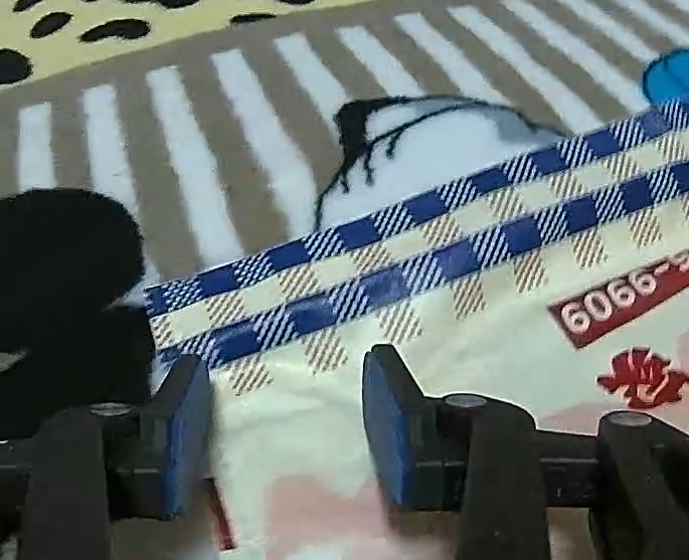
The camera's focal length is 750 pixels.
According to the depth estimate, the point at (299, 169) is 0.22 m from the camera.
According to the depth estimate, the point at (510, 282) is 0.18 m from the camera.
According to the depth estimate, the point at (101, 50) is 0.27 m from the camera.
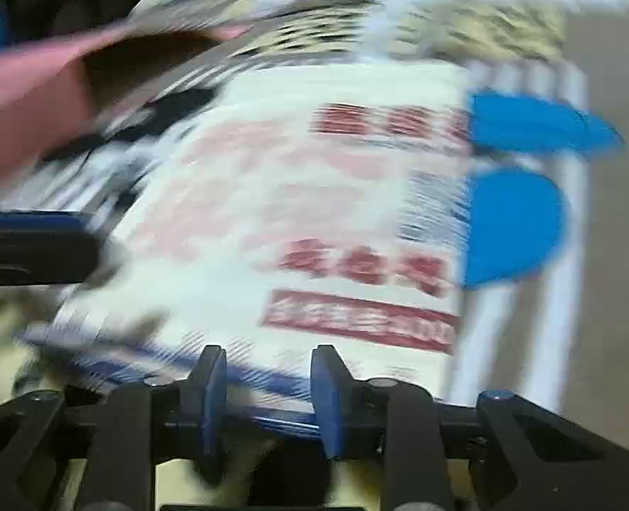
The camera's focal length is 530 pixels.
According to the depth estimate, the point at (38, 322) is 0.22 m from the camera.
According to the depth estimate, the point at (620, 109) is 0.28 m from the camera.
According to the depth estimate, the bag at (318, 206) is 0.23 m from the camera.
